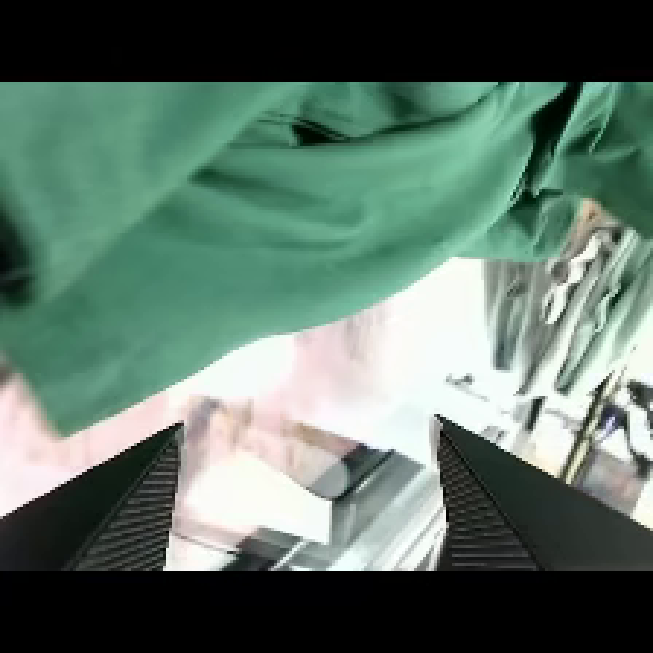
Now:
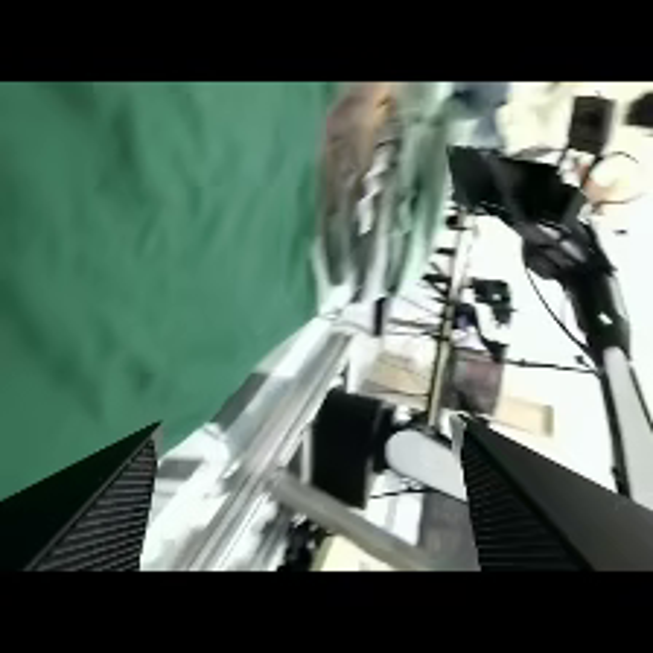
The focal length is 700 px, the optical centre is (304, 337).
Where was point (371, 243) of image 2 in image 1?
[555, 334]
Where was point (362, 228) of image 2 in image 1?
[550, 317]
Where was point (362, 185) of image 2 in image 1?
[561, 271]
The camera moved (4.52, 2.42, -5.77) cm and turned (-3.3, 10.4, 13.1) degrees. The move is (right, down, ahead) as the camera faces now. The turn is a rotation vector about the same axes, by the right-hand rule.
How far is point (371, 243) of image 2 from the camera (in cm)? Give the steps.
Same point in image 1: (555, 334)
Lens distortion: small
Corrected for the turn = (555, 334) rotated by (3.3, -10.4, -13.1) degrees = (409, 255)
Disparity in x = 409 - 371 = 38 px
Pixels from centre = 409 - 304 = 105 px
Depth = (focal length * move right - pixels from centre * move ahead) / disparity = (700 * 4.52 - 105 * (-5.77)) / 38 = (3164 - (-605.85)) / 38 = 3769.85 / 38 = 99.2 cm
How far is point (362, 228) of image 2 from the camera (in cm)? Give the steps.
Same point in image 1: (550, 317)
Lens distortion: small
Corrected for the turn = (550, 317) rotated by (3.3, -10.4, -13.1) degrees = (401, 239)
Disparity in x = 401 - 362 = 39 px
Pixels from centre = 401 - 304 = 97 px
Depth = (focal length * move right - pixels from centre * move ahead) / disparity = (700 * 4.52 - 97 * (-5.77)) / 39 = (3164 - (-559.69)) / 39 = 3723.69 / 39 = 95.5 cm
